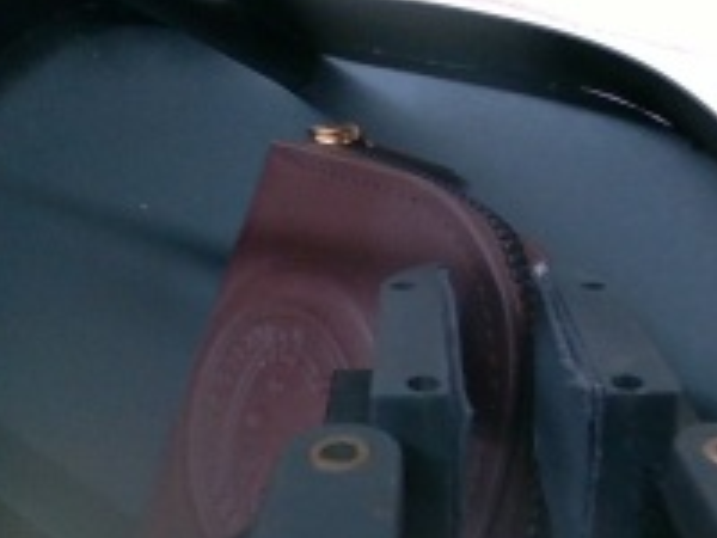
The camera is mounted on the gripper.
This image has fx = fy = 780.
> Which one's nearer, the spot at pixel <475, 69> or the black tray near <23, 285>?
the spot at pixel <475, 69>
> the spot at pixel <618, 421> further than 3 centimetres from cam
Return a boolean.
true
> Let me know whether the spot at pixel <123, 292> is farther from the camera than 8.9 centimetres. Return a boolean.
true
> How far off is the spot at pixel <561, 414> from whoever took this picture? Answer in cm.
8.5 centimetres
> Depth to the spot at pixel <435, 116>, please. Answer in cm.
17.6 centimetres
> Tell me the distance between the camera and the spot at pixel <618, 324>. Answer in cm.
9.0 centimetres
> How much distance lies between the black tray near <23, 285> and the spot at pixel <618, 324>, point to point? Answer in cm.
20.5 centimetres
